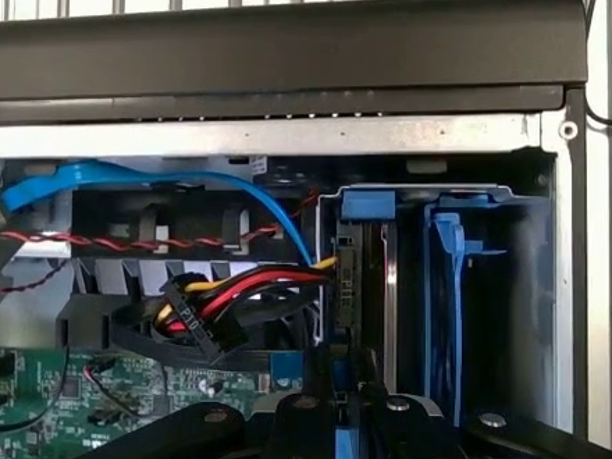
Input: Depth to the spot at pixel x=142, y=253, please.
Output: approximately 0.230 m
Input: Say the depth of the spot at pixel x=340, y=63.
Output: approximately 0.156 m
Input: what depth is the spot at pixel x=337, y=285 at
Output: approximately 0.169 m
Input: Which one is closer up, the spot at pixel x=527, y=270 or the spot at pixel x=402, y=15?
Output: the spot at pixel x=402, y=15
